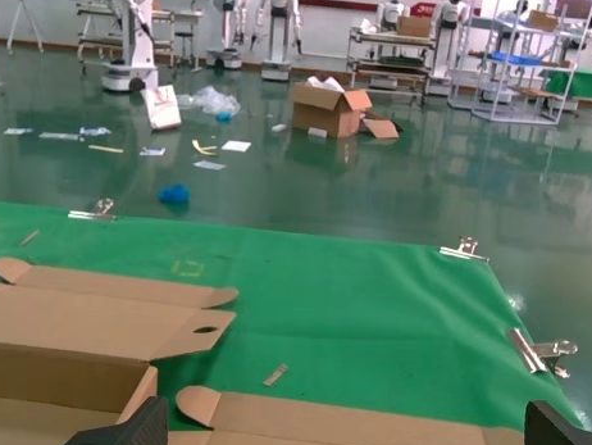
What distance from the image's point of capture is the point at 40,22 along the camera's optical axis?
7019mm

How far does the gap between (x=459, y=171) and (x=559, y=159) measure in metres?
1.285

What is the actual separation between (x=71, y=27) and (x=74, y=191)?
5.290 m

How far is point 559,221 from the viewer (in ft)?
10.545

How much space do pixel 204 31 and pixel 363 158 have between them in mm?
4254

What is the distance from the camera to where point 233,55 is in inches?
286.14

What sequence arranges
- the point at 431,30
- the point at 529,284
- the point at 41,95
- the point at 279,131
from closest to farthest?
the point at 529,284, the point at 279,131, the point at 41,95, the point at 431,30

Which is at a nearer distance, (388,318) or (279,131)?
(388,318)

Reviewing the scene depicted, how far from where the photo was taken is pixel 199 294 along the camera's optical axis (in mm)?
629

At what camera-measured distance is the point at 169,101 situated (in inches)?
160.75

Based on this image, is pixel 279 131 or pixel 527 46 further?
pixel 527 46

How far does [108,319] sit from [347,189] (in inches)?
112.45

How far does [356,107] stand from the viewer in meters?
4.235

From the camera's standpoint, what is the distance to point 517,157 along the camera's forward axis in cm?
449.0

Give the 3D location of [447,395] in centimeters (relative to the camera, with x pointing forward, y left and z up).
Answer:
(49.1, -14.8, -16.9)

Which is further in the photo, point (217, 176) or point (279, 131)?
point (279, 131)

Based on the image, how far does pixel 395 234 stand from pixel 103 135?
2404 millimetres

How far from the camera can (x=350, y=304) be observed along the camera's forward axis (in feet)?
2.074

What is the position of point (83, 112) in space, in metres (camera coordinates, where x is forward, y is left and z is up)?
(4.457, 1.873, 0.977)

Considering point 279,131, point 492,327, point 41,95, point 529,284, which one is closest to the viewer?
point 492,327

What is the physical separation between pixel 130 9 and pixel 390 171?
329.5 centimetres

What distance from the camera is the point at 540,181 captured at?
3.967 metres

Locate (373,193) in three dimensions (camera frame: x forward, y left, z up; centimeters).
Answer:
(330.3, -51.3, 19.6)
